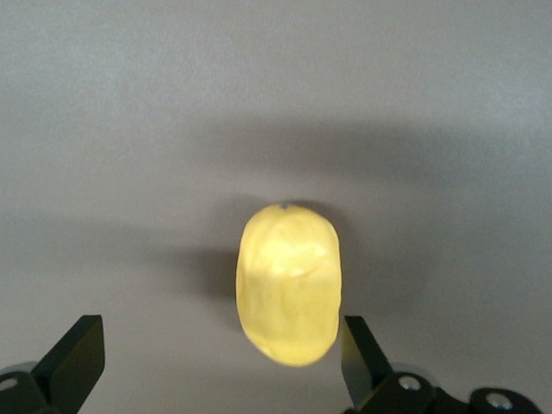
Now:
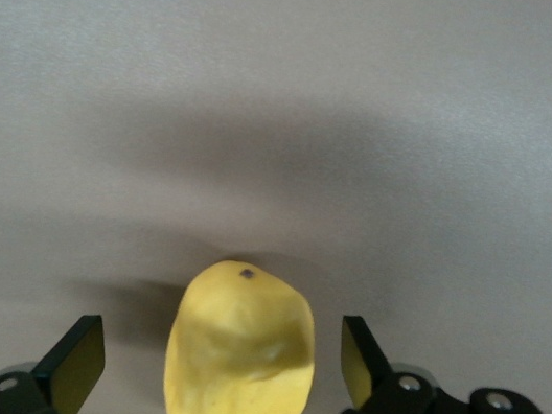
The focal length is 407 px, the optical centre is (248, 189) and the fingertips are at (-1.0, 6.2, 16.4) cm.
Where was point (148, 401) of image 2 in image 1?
[232, 331]
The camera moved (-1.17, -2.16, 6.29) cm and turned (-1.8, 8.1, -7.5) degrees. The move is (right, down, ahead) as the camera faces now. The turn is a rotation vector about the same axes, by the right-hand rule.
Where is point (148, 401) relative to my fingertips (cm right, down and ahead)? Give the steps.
Same point in image 1: (232, 331)
Lens distortion: small
With the camera's turn undone = (232, 331) rotated by (1.8, -8.1, 7.5) degrees = (156, 312)
Parallax in y = 312 - 401 = -89 px
Pixels from centre = 312 - 189 = 123 px
Depth = (focal length · move down - pixels from centre · move ahead) / parallax = (407 · (-2.16) - 123 · 6.29) / (-89) = (-879.12 - 773.67) / (-89) = -1652.79 / (-89) = 18.6 cm
Right of the camera ≈ -4.6 cm
Down from the camera ≈ 9.9 cm
From the fingertips = (right, down, depth) - fingertips = (-4.6, 9.9, 18.6) - (-1.0, 6.2, 16.4) = (-3.6, 3.7, 2.2) cm
Would closing now pinch that exact spot? no
